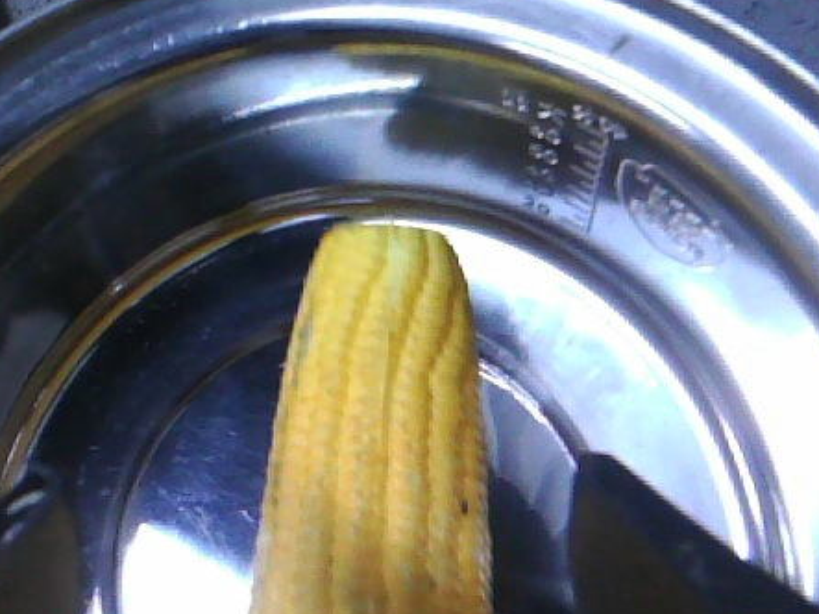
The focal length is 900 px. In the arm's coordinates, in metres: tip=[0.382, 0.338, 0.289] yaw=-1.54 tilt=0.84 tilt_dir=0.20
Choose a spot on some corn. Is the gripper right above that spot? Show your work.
Corn: pixel (374, 502)
Spot straight below the gripper: (380, 584)
Error right in the image ≈ 0.000 m
Error up in the image ≈ 0.015 m
Image right, in the arm's axes = (cos(yaw), sin(yaw)) = (cos(-1.54), sin(-1.54)) = (0.031, -1.000)
Image up, in the arm's axes = (-sin(yaw), cos(yaw)) = (1.000, 0.031)
Move = error right · image right + error up · image up = 0.000 · (0.031, -1.000) + 0.015 · (1.000, 0.031) = (0.015, 0.000) m
Target = tip + move = (0.382, 0.338) + (0.015, 0.000) = (0.397, 0.338) m
Distance to move = √(0.015² + 0.000²) = 0.015 m
Lined up (within 0.02 m)? 0.015 < 0.02, so yes
